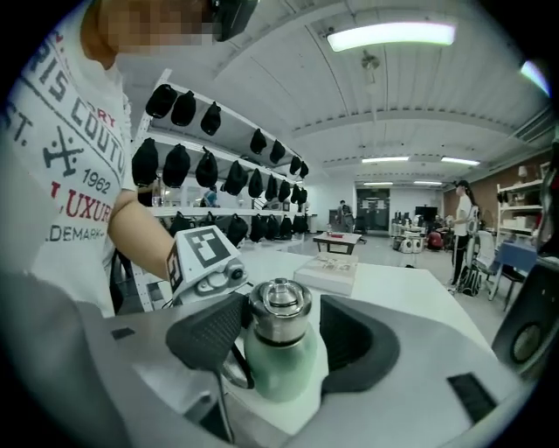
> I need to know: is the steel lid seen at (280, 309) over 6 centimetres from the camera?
yes
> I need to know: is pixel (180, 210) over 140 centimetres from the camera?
no
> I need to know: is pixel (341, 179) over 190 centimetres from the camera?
yes
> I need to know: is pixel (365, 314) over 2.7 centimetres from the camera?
yes
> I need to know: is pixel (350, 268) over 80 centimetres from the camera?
no
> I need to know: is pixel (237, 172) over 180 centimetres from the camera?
no
